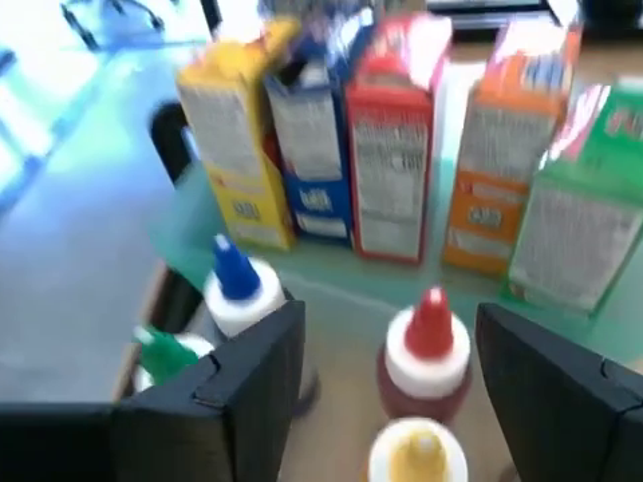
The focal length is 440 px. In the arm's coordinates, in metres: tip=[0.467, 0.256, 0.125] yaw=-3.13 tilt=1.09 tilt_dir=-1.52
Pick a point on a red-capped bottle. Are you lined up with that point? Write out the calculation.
Red-capped bottle: at (427, 356)
Spot straight below the gripper: (391, 387)
Gap right in the picture ~ 0.012 m
Gap up in the picture ~ 0.006 m
Picture right, in the arm's axes = (cos(yaw), sin(yaw)) = (cos(-3.13), sin(-3.13)) = (-1.000, -0.012)
Picture up, in the arm's axes = (-sin(yaw), cos(yaw)) = (0.012, -1.000)
Move = gap right * picture right + gap up * picture up = 0.012 * (-1.000, -0.012) + 0.006 * (0.012, -1.000) = (-0.012, -0.006) m
Goal = tip + move = (0.467, 0.256) + (-0.012, -0.006) = (0.455, 0.250) m
Distance to move = sqrt((-0.012)**2 + (-0.006)**2) = 0.013 m
Lined up (within 0.02 m)? 0.013 < 0.02, so yes
